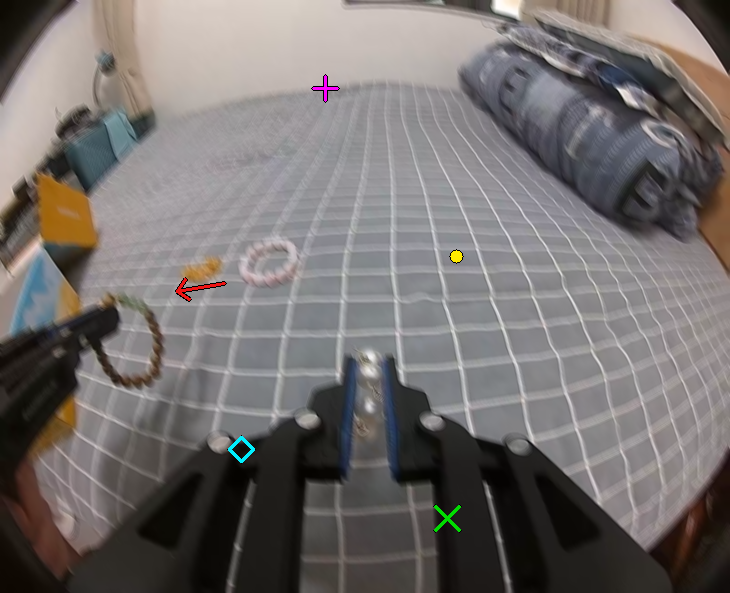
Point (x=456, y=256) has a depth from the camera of 299 millimetres.
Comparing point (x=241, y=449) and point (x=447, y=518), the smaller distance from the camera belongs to point (x=447, y=518).
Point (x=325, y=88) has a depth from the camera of 861 millimetres.
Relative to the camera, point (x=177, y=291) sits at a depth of 268 millimetres.
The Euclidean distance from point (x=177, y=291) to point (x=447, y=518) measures 335 millimetres.
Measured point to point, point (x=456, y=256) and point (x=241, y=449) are 282 millimetres apart.
